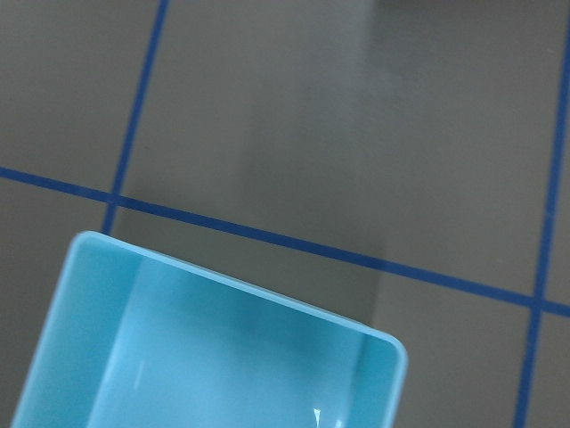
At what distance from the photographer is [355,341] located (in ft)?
1.215

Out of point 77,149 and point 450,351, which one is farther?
point 77,149

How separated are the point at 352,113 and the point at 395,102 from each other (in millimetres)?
44

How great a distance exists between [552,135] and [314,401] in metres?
0.332

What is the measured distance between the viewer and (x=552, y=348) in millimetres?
356

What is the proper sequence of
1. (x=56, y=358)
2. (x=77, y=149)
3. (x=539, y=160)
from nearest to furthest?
(x=56, y=358), (x=539, y=160), (x=77, y=149)

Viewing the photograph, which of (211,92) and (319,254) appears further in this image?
(211,92)

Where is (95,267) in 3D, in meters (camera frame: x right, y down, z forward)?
(-0.152, 0.045, 0.330)

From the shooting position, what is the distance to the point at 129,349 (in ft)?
1.282

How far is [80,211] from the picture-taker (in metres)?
0.421

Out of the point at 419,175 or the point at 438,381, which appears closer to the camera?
the point at 438,381

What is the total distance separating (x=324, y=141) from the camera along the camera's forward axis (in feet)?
1.338

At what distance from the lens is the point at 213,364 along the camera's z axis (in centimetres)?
38.3

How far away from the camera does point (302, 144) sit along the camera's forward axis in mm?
410

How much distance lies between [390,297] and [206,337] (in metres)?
0.176

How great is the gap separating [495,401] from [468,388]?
2.4 cm

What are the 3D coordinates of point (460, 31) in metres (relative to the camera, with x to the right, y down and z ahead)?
(0.175, -0.181, 0.410)

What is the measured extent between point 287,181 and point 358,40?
0.163 metres

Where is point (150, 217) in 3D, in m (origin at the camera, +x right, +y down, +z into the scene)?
(-0.135, 0.005, 0.410)

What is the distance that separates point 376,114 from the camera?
40.7 centimetres

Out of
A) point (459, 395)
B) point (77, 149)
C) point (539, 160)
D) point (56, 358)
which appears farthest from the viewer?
point (77, 149)

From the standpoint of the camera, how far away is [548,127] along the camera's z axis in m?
0.387

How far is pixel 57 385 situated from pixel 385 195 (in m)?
0.322
